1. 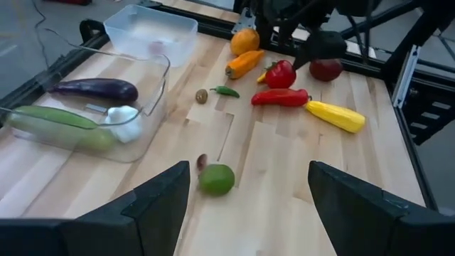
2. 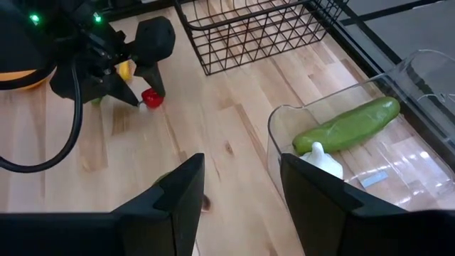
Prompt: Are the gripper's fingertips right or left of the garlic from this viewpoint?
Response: Left.

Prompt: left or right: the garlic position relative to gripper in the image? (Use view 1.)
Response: Left.

